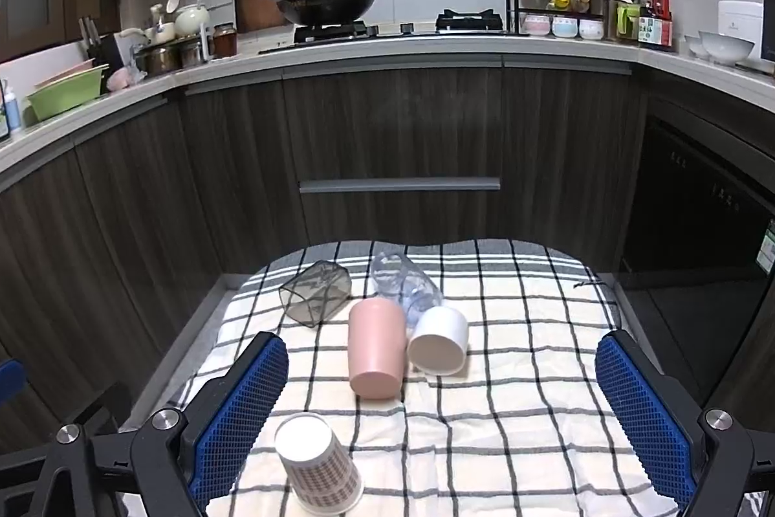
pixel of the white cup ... [438, 340]
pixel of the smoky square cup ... [314, 292]
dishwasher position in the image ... [700, 207]
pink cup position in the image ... [375, 348]
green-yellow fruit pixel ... Not in frame.
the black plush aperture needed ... No black plush visible.
